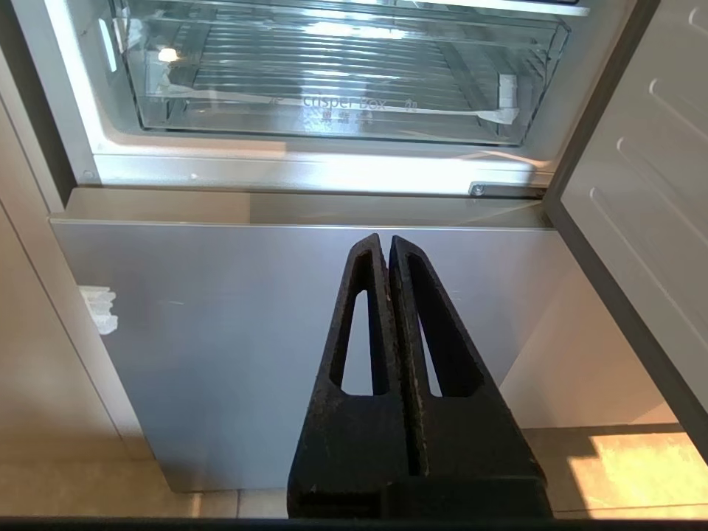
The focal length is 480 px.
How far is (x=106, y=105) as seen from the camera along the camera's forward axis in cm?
50.5

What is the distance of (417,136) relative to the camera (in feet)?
1.949

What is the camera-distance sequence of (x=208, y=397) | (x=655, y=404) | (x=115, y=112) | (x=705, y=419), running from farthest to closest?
(x=655, y=404) → (x=208, y=397) → (x=115, y=112) → (x=705, y=419)

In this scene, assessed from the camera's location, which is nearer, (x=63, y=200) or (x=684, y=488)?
(x=63, y=200)

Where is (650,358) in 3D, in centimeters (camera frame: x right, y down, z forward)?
(25.9, 8.1, 42.0)

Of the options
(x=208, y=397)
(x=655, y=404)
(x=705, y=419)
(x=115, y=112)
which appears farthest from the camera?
(x=655, y=404)

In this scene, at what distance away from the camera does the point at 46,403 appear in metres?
0.921

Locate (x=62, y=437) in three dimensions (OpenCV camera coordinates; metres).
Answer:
(-0.636, 0.375, 1.024)

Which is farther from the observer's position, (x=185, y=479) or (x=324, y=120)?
(x=185, y=479)

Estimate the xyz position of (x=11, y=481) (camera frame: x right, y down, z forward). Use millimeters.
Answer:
(-768, 485, 1050)

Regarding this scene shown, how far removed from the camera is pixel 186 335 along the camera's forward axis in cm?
66.4

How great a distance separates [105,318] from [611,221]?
60.8 centimetres

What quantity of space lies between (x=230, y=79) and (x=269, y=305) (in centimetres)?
28.3

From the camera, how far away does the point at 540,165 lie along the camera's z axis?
1.972 feet

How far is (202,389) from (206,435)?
16.7cm

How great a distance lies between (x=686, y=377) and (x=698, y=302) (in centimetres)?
6.1

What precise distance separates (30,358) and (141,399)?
0.224 metres

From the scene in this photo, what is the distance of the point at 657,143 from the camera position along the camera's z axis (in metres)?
0.406

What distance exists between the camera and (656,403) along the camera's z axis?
44.93 inches

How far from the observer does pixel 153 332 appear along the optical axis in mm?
652

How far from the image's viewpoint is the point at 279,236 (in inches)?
21.66

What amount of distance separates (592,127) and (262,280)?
40.7 centimetres

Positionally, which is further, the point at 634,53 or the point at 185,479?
the point at 185,479
